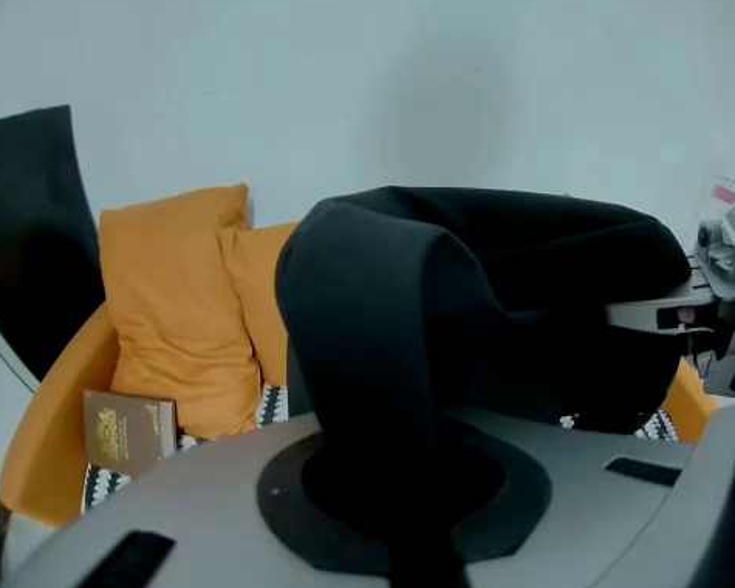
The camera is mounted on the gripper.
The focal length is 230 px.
the surface at (208,138) / the surface at (206,297) distance (centimetres):
32.3
camera depth of the surface at (208,138) (centimetres):
37.7
the surface at (437,127) depth from viewpoint (centimetres):
38.5
viewer distance to the surface at (404,87) (centimetres):
34.1
the surface at (206,297) distance from viewpoint (centimetres):
39.2
3D distance between the surface at (282,135) and the surface at (477,181) (centimetres):
41.9
